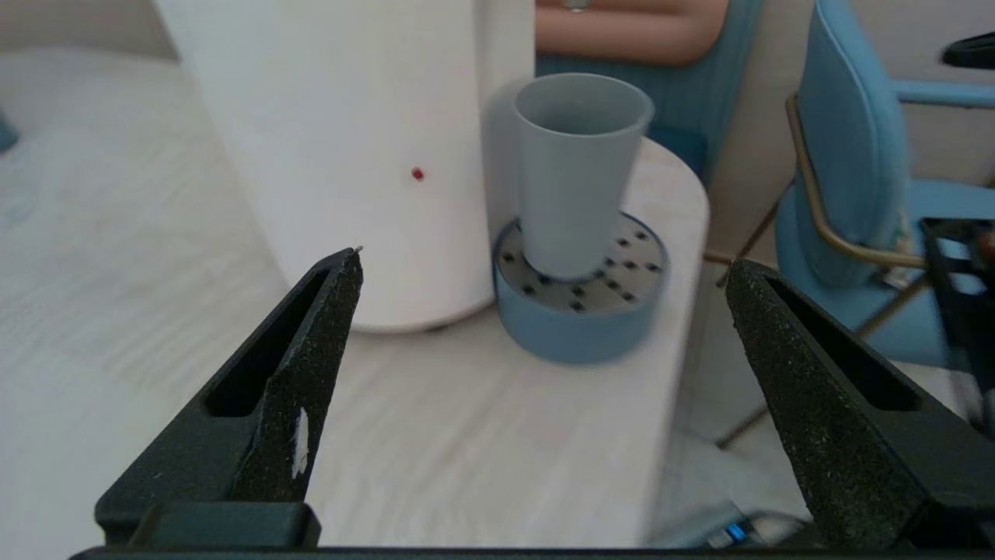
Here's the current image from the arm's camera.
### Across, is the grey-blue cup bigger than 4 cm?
yes

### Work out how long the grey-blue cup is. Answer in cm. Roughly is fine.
Approximately 13 cm.

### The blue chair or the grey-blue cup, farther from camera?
The blue chair is farther.

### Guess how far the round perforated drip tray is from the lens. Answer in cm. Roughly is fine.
The depth is 33 cm.

